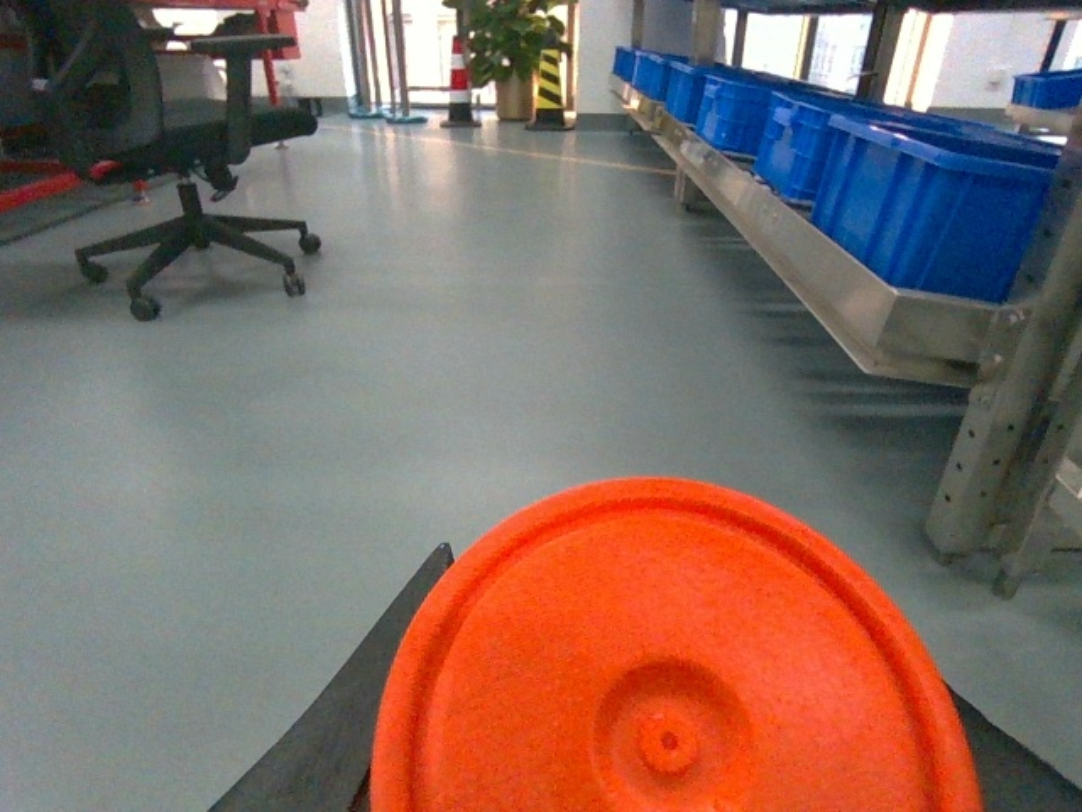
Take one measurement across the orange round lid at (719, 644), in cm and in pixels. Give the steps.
Actual span ≈ 5.1 cm
Edges: (401, 644), (920, 644)
Span in pixels = 920 − 401 = 519 px
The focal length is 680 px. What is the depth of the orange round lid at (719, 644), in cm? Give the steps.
Depth = focal length × actual span / span in pixels = 680 × 5.1 / 519 = 6.7 cm
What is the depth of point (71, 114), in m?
1.531
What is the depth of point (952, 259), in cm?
82.0
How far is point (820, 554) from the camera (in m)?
0.068
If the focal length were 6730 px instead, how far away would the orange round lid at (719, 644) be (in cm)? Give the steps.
Depth = focal length × actual span / span in pixels = 6730 × 5.1 / 519 = 66.1 cm
